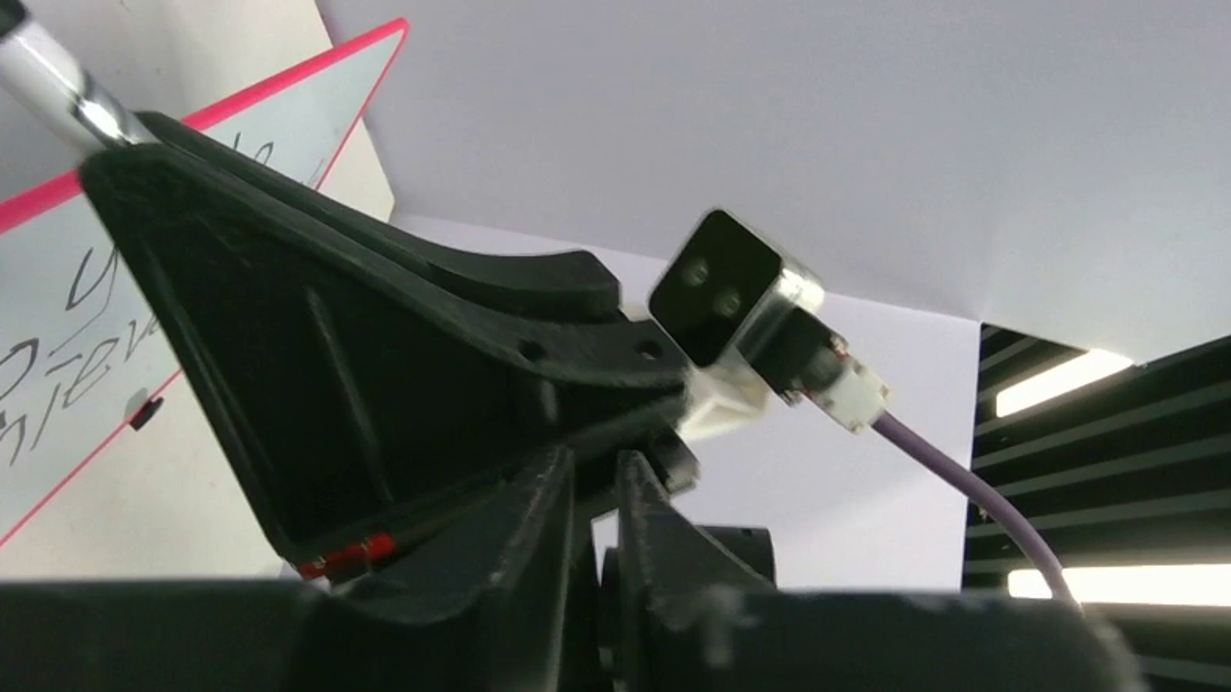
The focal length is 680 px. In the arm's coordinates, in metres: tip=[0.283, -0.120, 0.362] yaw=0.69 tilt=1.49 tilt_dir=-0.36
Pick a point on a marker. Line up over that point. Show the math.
Marker: at (3, 39)
Where the gripper would land: (419, 432)
Offset right in the picture ~ 0.066 m, ignoring height (the point only appears left of the landing spot because of the viewpoint)
Offset up in the picture ~ 0.028 m
Picture right, in the arm's axes = (cos(yaw), sin(yaw)) = (cos(0.69), sin(0.69)) = (0.771, 0.637)
Picture up, in the arm's axes = (-sin(yaw), cos(yaw)) = (-0.637, 0.771)
Move = offset right * picture right + offset up * picture up = 0.066 * (0.771, 0.637) + 0.028 * (-0.637, 0.771) = (0.033, 0.064) m
Target = tip + move = (0.283, -0.120) + (0.033, 0.064) = (0.316, -0.056) m
Distance to move = sqrt(0.033**2 + 0.064**2) = 0.072 m
Lined up before moving (within 0.02 m)? 0.072 >= 0.02, so no
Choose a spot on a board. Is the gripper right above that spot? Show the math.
Board: at (64, 355)
Where the gripper would land: (419, 432)
Offset right in the picture ~ -0.061 m
Offset up in the picture ~ -0.139 m, ignoring height (the point only appears above the landing spot because of the viewpoint)
Picture right, in the arm's axes = (cos(yaw), sin(yaw)) = (cos(0.69), sin(0.69)) = (0.771, 0.637)
Picture up, in the arm's axes = (-sin(yaw), cos(yaw)) = (-0.637, 0.771)
Move = offset right * picture right + offset up * picture up = -0.061 * (0.771, 0.637) + (-0.139) * (-0.637, 0.771) = (0.042, -0.146) m
Target = tip + move = (0.283, -0.120) + (0.042, -0.146) = (0.325, -0.266) m
Distance to move = sqrt(0.042**2 + (-0.146)**2) = 0.152 m
Lined up (within 0.02 m)? 0.152 >= 0.02, so no
